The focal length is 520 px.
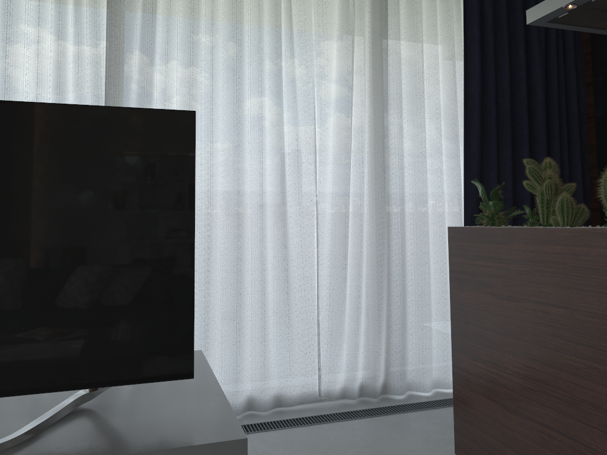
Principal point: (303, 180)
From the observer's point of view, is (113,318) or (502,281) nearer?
(113,318)

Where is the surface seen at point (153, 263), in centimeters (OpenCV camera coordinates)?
(-39, 21, 135)

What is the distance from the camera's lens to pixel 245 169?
2.81 metres

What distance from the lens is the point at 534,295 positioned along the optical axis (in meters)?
1.80

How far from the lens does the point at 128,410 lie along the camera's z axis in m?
1.36

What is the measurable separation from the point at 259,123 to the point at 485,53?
152 cm

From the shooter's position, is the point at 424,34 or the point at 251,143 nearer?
the point at 251,143

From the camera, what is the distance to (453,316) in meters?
2.26

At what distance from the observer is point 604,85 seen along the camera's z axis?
3.33 m

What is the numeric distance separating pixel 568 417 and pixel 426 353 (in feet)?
4.51

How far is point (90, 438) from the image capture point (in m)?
1.19

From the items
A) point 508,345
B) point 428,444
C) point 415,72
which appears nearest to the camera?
point 508,345

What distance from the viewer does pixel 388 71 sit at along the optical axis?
313cm

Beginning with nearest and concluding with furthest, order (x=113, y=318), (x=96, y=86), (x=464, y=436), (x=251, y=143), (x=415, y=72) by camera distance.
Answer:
(x=113, y=318) < (x=464, y=436) < (x=96, y=86) < (x=251, y=143) < (x=415, y=72)

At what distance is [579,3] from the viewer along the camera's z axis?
6.48 ft

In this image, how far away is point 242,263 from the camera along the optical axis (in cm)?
272

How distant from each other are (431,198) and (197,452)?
2302 millimetres

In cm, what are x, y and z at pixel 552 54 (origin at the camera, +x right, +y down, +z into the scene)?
(161, -82, 339)

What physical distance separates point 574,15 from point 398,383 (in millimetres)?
2062

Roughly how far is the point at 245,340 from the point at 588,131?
258 centimetres

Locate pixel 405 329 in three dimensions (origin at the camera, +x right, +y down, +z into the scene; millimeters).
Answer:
(581, 851, 2991)

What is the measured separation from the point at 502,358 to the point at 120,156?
1.54 metres
